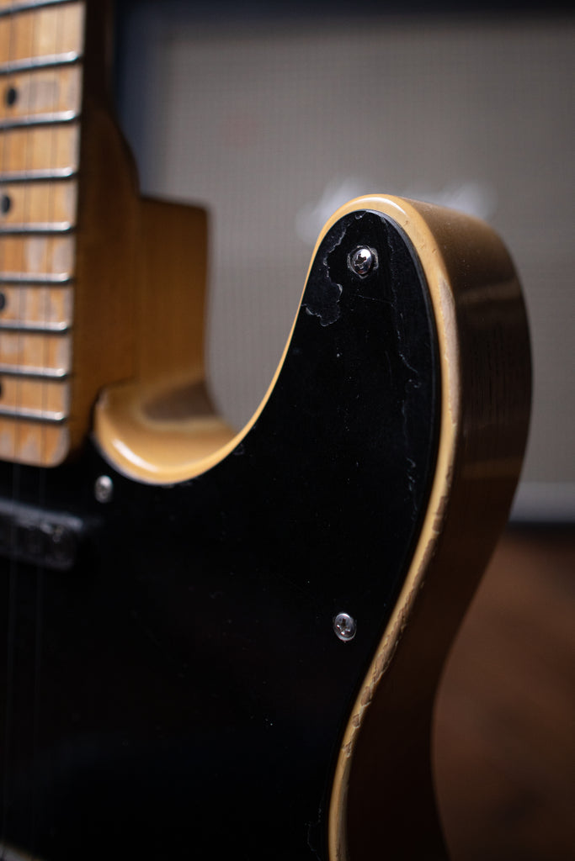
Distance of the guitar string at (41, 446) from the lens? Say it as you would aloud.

Twenty-nine centimetres.

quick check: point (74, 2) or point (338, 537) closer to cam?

Point (338, 537).

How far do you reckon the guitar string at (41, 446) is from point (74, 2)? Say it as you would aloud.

Twelve centimetres.

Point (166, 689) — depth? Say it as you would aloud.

Twenty-eight centimetres.

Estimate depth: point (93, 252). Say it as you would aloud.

Thirty centimetres.

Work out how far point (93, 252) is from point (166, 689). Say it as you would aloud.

Twelve centimetres.

